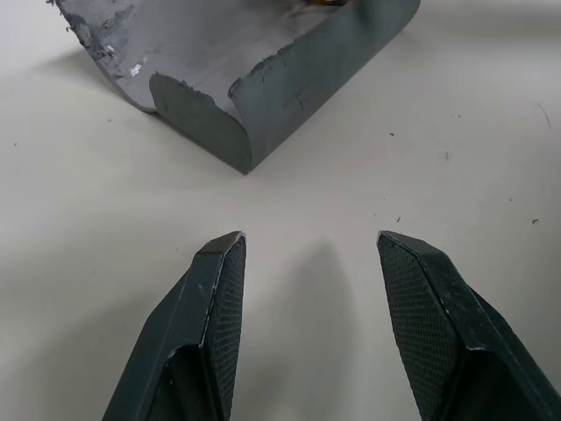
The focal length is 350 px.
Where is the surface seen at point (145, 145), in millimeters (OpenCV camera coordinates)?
(-63, -31, 160)

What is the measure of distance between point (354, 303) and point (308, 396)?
33mm

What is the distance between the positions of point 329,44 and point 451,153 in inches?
2.96

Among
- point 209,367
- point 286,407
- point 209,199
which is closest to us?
point 209,367

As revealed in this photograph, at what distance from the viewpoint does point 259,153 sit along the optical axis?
14.3 cm

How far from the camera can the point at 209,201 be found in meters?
0.143

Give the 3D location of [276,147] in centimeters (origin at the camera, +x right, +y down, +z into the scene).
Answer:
(-0.2, -2.9, 15.7)

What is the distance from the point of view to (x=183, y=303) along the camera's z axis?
0.218 ft

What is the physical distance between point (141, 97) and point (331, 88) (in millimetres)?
95

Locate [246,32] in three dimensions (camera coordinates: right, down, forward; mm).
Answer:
(-20, -105, 201)

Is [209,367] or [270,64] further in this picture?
[270,64]

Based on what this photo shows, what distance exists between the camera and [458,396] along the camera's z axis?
62 mm

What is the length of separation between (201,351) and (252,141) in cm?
9.0

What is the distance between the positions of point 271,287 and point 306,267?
15 millimetres

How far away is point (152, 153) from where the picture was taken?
0.515 ft

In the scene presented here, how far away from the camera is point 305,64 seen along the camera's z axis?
0.469 ft

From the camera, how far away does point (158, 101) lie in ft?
0.499

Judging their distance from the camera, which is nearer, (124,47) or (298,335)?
(298,335)

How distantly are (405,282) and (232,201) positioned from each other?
81 mm

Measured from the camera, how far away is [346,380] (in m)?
0.103

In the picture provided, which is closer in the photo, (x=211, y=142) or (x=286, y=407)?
(x=286, y=407)

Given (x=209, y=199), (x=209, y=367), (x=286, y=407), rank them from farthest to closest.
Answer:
(x=209, y=199) → (x=286, y=407) → (x=209, y=367)

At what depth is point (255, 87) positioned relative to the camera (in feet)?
0.416
